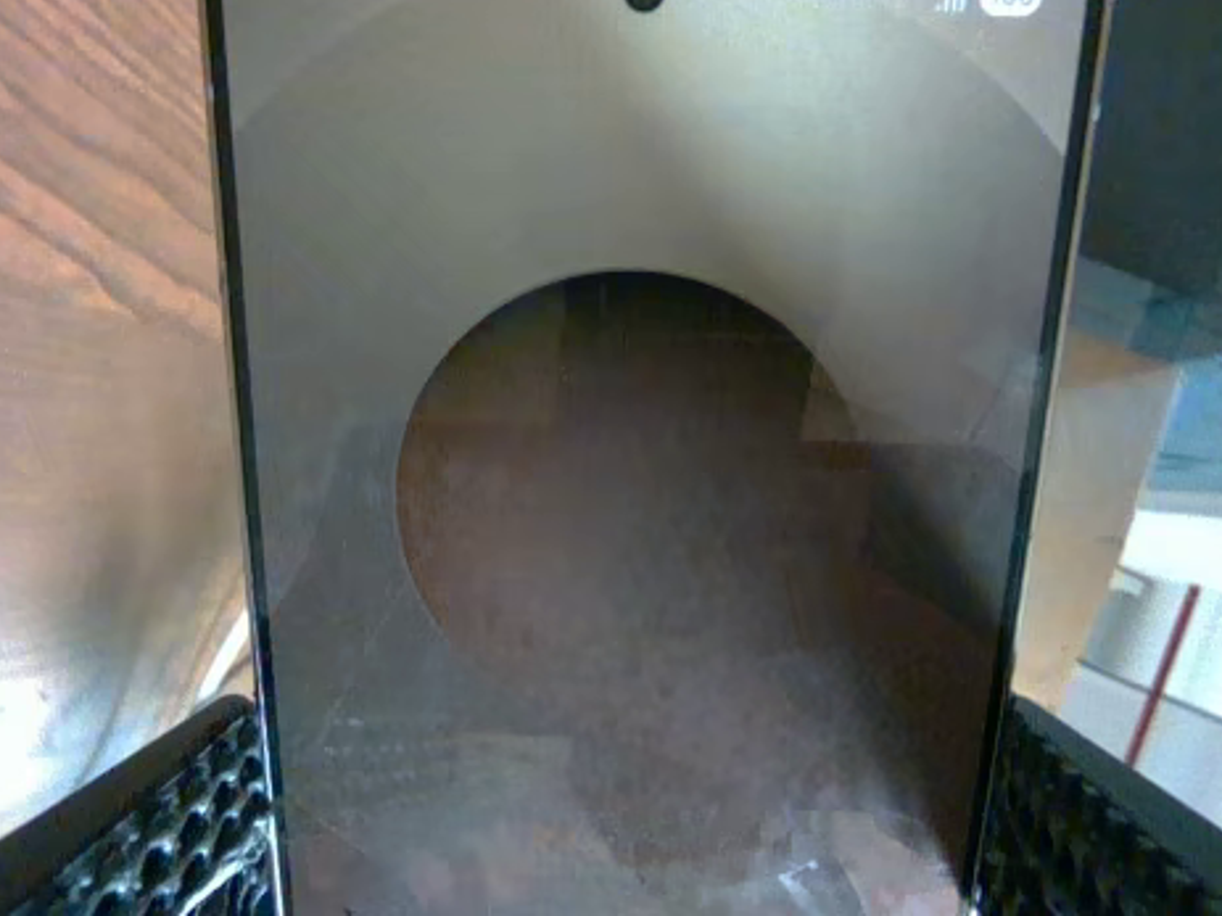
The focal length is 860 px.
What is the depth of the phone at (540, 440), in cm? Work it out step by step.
Actual size ≈ 7.7 cm
Edge pixels: (244, 440), (1038, 440)
Size in the image = 1038 - 244 = 794 px
Depth = focal length · actual size / size in the image = 860 · 7.7 / 794 = 8.3 cm
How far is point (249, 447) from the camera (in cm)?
8.3
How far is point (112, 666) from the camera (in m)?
0.461
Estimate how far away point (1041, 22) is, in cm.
7.3
